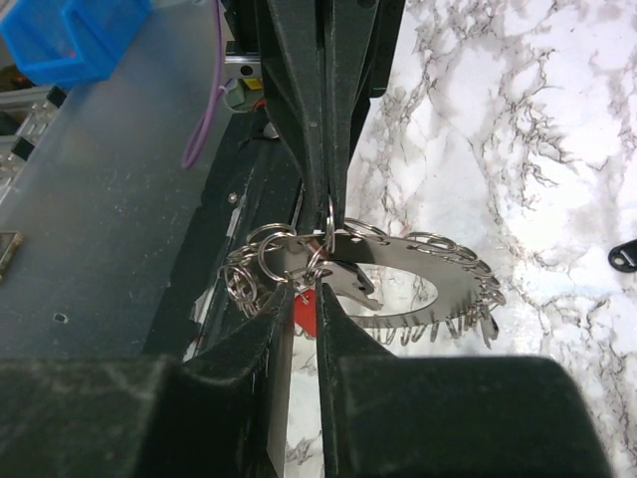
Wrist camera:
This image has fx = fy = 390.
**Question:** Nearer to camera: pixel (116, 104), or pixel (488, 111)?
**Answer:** Pixel (488, 111)

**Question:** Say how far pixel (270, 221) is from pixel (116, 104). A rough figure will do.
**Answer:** 40 cm

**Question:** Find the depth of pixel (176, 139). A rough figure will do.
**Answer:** 53 cm

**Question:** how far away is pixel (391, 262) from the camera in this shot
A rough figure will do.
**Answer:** 16 cm

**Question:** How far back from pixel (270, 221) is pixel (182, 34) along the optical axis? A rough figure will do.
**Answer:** 24 cm

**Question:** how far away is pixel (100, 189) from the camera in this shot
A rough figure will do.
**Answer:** 54 cm

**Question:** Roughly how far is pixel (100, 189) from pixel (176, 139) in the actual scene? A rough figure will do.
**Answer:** 13 cm

